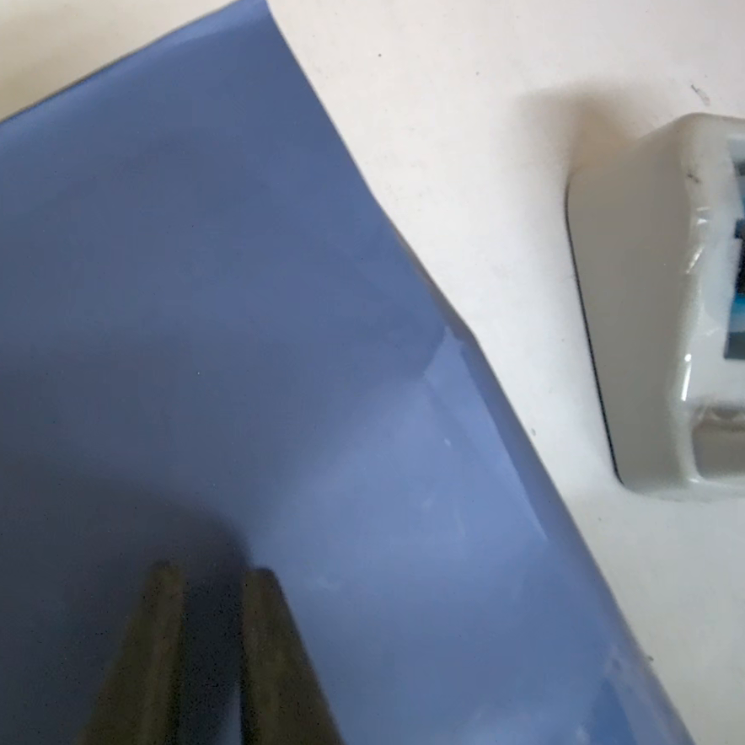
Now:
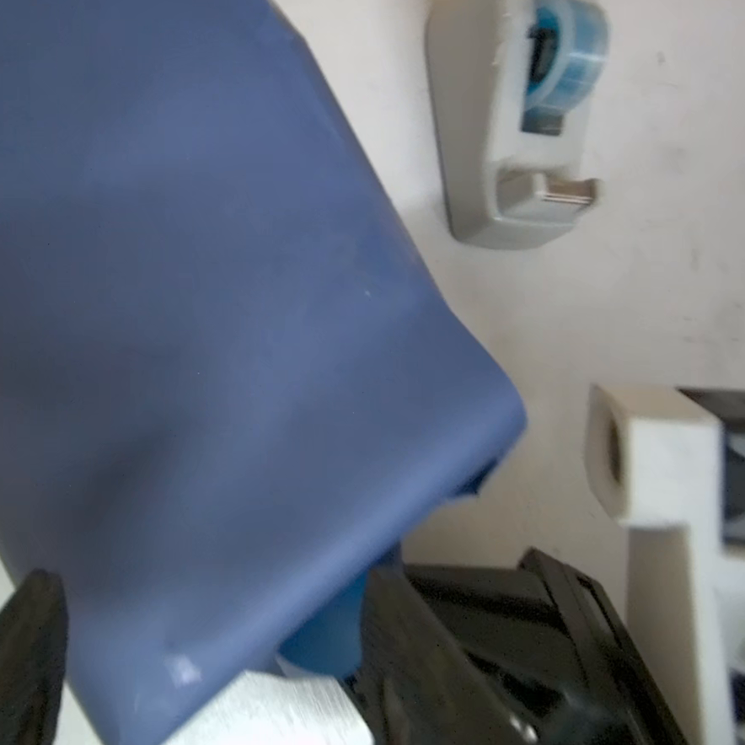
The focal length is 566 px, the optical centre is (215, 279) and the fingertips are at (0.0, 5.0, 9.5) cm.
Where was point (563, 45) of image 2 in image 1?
out of view
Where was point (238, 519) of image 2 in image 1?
out of view
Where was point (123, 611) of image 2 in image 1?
out of view
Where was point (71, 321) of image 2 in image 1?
out of view
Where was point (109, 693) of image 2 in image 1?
out of view
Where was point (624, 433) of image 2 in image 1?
out of view
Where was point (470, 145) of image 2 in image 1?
[650, 376]
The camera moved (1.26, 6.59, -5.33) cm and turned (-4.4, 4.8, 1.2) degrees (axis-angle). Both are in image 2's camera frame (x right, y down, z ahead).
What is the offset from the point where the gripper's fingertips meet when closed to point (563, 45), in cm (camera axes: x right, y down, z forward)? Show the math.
Match in image 1: out of view, so can't triangulate
Depth ≈ 22.6 cm
Right of the camera ≈ 13.9 cm
Down from the camera ≈ -8.8 cm
From the fingertips = (right, down, depth) - fingertips = (13.9, -8.8, 22.6) - (0.0, 5.0, 9.5) = (13.9, -13.8, 13.1) cm
Is that point where the fingertips would close? no
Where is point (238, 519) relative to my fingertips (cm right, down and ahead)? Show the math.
Match in image 1: out of view, so can't triangulate
Depth ≈ 13.9 cm
Right of the camera ≈ 0.5 cm
Down from the camera ≈ 5.5 cm
From the fingertips = (right, down, depth) - fingertips = (0.5, 5.5, 13.9) - (0.0, 5.0, 9.5) = (0.5, 0.5, 4.4) cm
Is that point where the fingertips would close? no
